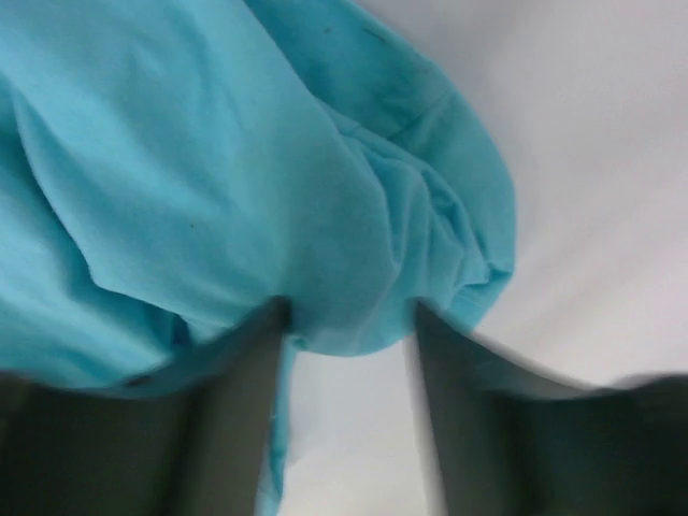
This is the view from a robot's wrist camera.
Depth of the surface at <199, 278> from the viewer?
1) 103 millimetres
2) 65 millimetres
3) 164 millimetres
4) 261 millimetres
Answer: 3)
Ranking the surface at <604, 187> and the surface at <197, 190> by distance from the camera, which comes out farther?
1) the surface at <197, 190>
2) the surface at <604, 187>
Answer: 2)
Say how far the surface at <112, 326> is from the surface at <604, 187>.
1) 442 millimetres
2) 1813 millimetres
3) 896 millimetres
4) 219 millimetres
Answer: 4)
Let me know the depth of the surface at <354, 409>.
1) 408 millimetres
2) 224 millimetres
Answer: 2)
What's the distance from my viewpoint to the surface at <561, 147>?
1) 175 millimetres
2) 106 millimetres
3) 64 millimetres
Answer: 1)
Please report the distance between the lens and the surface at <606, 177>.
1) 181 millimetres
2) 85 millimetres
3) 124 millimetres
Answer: 1)
